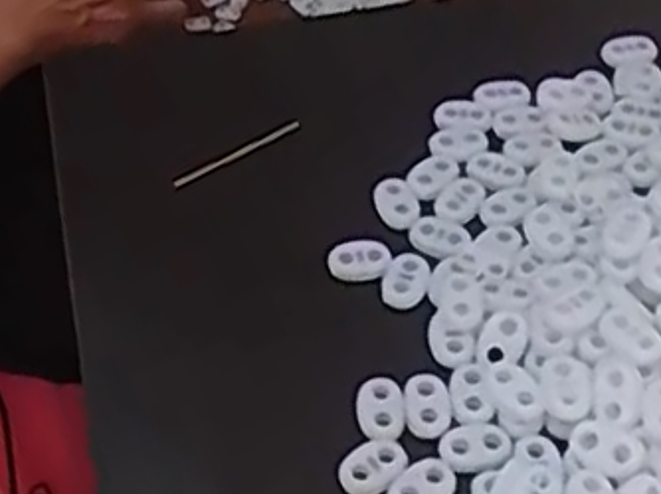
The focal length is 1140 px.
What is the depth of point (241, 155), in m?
0.449
